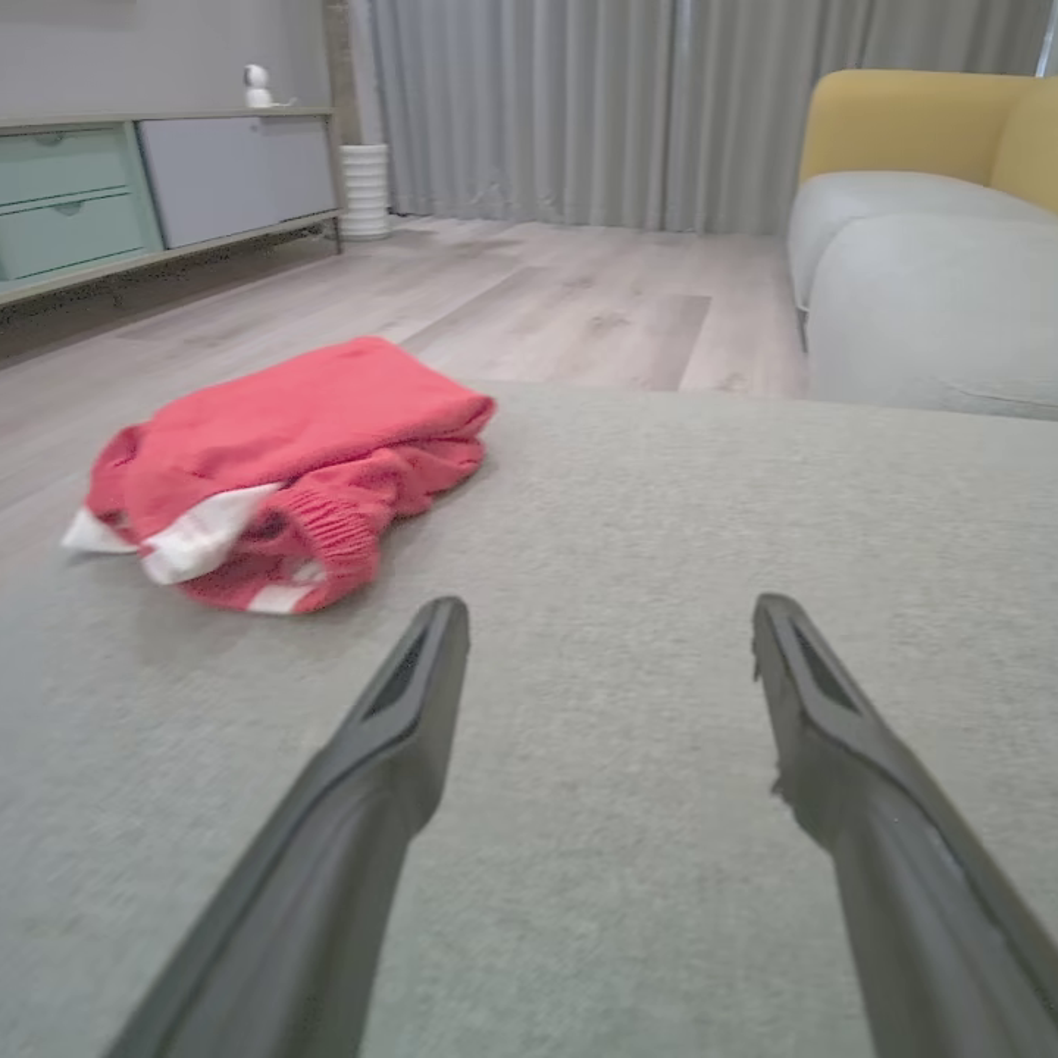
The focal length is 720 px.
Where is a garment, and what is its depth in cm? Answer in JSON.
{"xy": [250, 490], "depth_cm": 24.5}
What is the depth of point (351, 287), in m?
2.276
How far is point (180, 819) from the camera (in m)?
0.185
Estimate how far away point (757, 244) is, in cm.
315.7
